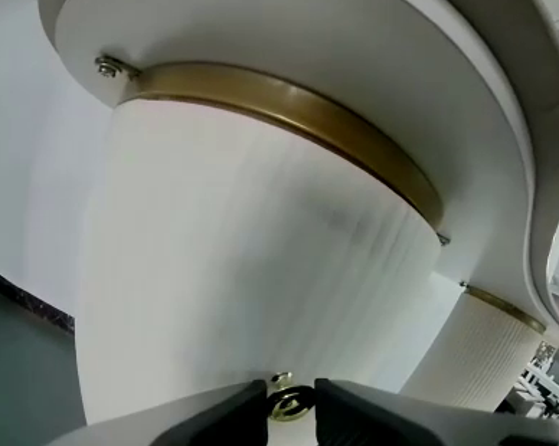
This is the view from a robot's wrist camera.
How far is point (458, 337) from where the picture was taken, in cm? Approximately 43.0 centimetres.
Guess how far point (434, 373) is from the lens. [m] Its depth is about 0.434 metres.
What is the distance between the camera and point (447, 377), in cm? It's about 40.1 centimetres away.
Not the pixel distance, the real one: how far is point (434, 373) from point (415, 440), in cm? approx 67.3 centimetres
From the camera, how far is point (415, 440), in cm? Looks like 3.2 centimetres.
